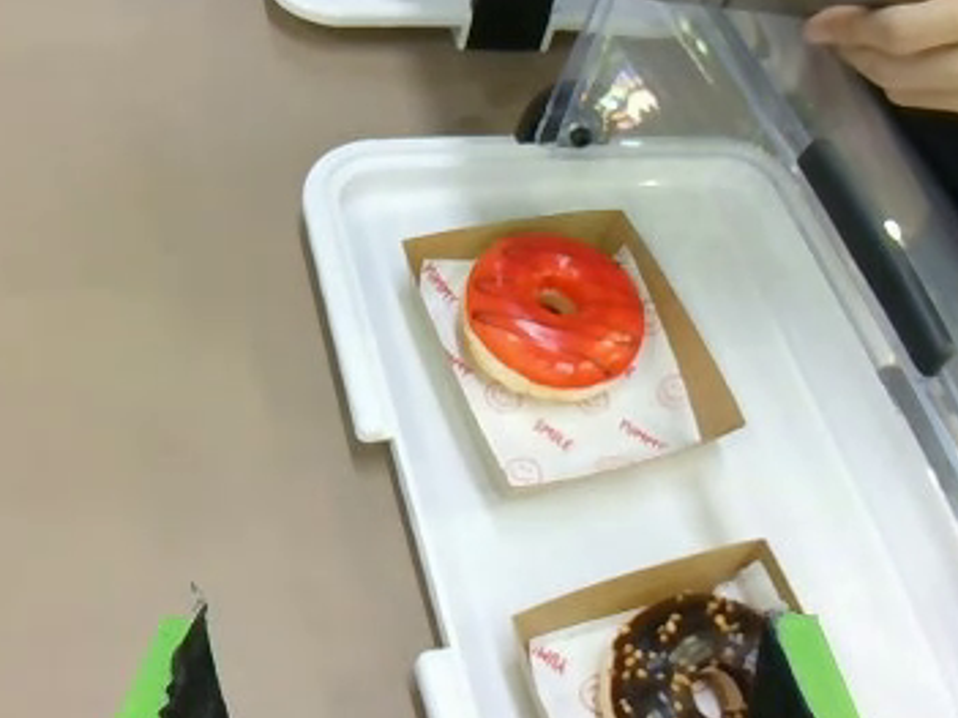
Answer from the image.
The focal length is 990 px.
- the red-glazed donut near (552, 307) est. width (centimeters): 9.0
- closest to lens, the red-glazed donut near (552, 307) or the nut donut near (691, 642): nut donut
